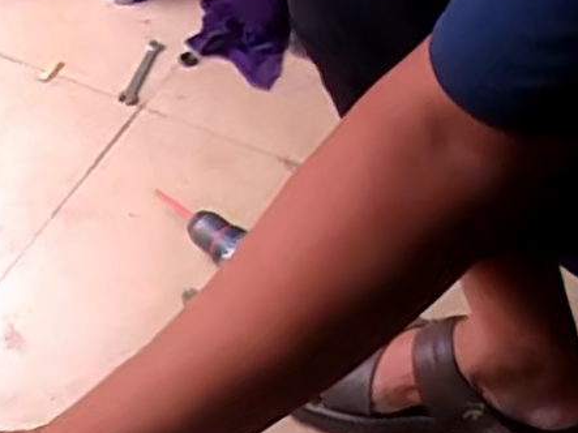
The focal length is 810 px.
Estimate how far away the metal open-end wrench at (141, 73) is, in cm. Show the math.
Edges: (160, 42), (124, 105)
True size across the view ≈ 9.2 cm
Size in pixels = √((160 - 124)² + (105 - 42)²) = 73 px
Depth = focal length · true size / size in pixels = 810 · 9.2 / 73 = 102.1 cm
